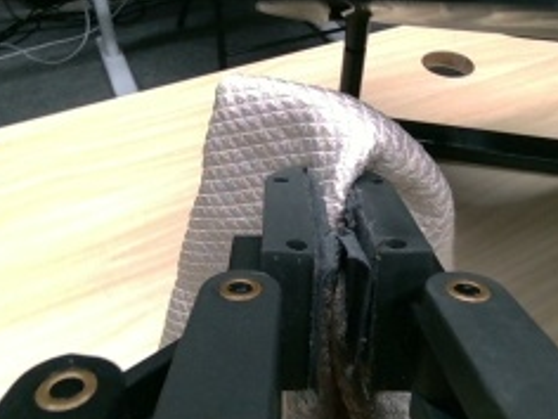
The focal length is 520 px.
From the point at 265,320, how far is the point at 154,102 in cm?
40.8

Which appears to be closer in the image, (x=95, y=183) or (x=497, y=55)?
(x=95, y=183)

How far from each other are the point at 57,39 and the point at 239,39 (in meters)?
0.642

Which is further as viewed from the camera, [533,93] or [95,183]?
[533,93]

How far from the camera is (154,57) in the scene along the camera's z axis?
1681 mm

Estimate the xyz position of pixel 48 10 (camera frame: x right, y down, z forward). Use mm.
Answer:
(-848, -731, 1842)

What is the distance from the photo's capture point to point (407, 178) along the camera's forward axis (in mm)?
126

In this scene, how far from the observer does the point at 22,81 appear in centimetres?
159.2

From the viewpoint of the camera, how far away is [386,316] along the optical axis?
8.0 centimetres

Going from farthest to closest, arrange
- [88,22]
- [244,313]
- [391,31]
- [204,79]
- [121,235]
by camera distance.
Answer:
[88,22] → [391,31] → [204,79] → [121,235] → [244,313]

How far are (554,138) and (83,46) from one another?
1.671 meters

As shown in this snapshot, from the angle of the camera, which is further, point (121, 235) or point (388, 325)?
point (121, 235)

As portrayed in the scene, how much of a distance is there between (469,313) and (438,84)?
1.437 feet

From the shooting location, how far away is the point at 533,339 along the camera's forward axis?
2.44 inches

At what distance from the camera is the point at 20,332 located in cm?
28.9

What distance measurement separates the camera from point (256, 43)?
1.753 meters

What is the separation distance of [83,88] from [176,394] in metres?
1.668

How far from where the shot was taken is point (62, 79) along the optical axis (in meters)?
1.598

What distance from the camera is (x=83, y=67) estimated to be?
1.646 metres

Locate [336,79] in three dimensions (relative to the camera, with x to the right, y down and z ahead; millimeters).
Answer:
(54, -121, 471)

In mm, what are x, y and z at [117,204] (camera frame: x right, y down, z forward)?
(-113, -4, 358)

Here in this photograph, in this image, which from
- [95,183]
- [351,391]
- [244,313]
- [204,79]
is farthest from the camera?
[204,79]

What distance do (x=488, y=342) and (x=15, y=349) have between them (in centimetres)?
28.5
